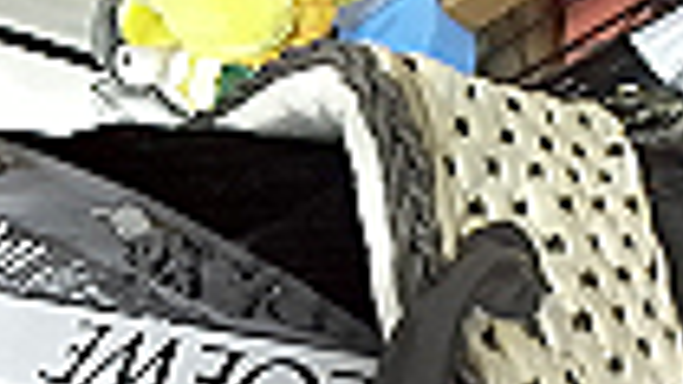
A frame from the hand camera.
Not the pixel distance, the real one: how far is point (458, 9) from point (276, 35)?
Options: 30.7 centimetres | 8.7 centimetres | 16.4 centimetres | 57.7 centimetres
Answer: 16.4 centimetres
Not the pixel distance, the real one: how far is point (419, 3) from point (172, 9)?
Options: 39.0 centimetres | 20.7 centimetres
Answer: 20.7 centimetres
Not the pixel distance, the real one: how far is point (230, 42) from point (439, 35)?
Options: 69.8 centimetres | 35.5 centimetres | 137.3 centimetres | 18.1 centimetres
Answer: 18.1 centimetres
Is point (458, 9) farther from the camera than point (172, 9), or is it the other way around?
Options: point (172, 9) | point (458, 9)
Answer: point (458, 9)
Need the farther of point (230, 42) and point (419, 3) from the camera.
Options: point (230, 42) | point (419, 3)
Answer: point (419, 3)
